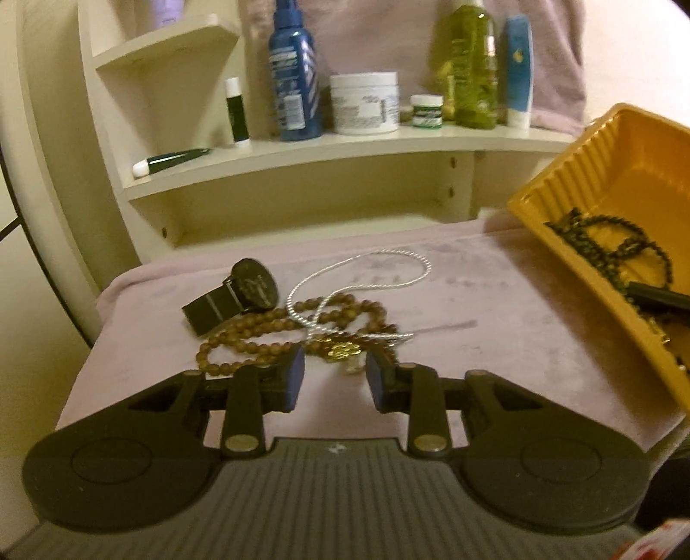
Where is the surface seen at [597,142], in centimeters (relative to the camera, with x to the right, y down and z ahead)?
(26.8, -13.8, 22.7)

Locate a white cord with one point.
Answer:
[367, 276]

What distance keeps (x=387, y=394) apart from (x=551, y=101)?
420 mm

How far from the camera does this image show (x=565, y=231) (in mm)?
250

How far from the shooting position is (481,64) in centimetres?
24.0

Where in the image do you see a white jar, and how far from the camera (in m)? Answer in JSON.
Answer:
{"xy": [365, 104], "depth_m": 0.246}

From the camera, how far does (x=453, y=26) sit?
236mm

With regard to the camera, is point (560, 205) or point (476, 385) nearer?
point (476, 385)

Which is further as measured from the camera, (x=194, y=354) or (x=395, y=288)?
(x=395, y=288)

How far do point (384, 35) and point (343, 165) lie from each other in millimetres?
156

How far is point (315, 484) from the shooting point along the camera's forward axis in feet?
0.159

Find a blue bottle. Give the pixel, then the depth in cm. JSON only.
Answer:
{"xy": [296, 78], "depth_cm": 23.3}

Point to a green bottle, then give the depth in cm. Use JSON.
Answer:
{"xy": [472, 65], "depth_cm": 24.2}

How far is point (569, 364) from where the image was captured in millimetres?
159

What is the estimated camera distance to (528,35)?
0.727 ft

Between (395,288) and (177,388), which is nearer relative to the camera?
(177,388)

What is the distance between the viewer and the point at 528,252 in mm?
258

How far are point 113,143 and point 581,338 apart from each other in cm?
40.6

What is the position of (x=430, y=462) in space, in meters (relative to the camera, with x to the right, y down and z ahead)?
(0.018, 0.037, 0.054)

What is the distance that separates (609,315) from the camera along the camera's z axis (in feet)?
0.601

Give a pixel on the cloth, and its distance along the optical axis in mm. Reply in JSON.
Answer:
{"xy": [496, 345], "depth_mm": 183}

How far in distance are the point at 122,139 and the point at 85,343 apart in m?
0.336

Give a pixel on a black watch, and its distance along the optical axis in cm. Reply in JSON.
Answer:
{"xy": [242, 293], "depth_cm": 20.8}
